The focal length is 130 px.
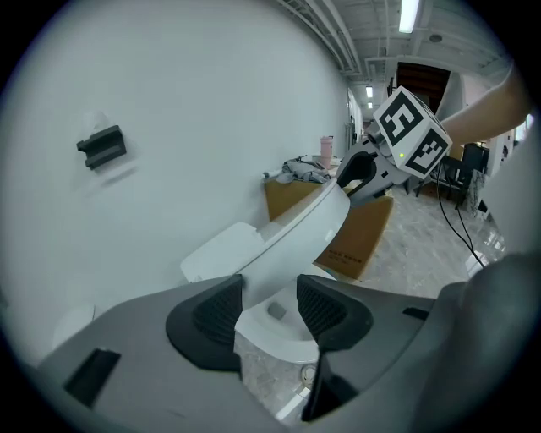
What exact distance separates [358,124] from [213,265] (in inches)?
194.83

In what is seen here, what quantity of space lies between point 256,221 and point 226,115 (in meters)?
0.77

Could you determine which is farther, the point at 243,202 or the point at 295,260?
the point at 243,202

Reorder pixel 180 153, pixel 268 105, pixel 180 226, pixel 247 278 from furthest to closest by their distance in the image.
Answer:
pixel 268 105 → pixel 180 226 → pixel 180 153 → pixel 247 278

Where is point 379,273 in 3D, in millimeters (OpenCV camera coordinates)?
(874, 466, 761)

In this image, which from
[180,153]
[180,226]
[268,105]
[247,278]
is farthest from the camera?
[268,105]

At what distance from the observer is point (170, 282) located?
580 mm

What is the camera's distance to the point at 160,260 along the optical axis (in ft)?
1.72

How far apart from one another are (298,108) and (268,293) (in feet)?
4.89

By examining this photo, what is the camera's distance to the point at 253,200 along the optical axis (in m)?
0.93

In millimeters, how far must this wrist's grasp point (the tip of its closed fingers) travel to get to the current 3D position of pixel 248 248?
465

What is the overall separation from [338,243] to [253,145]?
86.1cm

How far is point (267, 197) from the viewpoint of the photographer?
39.54 inches

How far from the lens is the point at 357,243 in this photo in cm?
65.4

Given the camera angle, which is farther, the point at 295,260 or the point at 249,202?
the point at 249,202

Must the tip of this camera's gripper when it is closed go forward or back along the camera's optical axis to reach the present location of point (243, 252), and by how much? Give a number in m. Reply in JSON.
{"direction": "forward", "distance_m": 0.426}

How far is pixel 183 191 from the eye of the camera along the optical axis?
1.823 ft

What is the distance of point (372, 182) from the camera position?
6.16 inches

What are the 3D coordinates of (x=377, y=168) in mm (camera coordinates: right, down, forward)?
(162, -68, 149)

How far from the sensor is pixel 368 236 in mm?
593

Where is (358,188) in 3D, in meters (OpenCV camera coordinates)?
(0.146, -0.043, 0.177)

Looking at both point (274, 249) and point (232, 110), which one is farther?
point (232, 110)

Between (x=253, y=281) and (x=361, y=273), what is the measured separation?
3.253 feet

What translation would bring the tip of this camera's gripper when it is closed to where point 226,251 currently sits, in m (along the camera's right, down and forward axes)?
(-0.195, 0.114, 0.438)

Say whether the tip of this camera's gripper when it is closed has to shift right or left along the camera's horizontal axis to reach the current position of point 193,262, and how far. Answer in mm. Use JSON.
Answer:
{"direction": "left", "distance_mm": 343}

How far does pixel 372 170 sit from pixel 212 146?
69.6cm

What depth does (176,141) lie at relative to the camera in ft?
1.50
